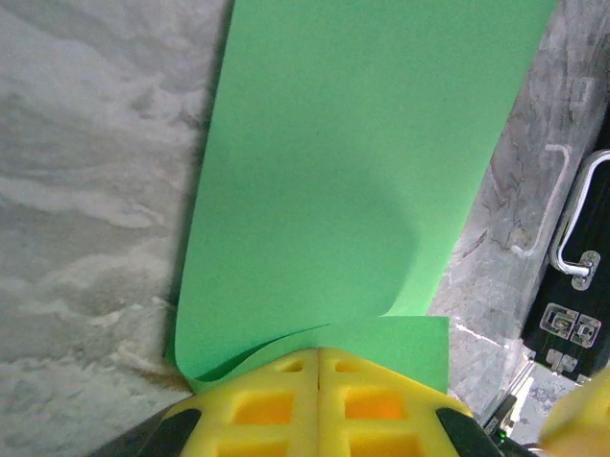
depth order the point at x=492, y=102 vs the point at x=593, y=141 - farther = The point at x=593, y=141
the point at x=379, y=282-the point at x=363, y=168 closer to camera = The point at x=363, y=168
nearer the camera, the point at x=580, y=75 or the point at x=276, y=184 = The point at x=276, y=184
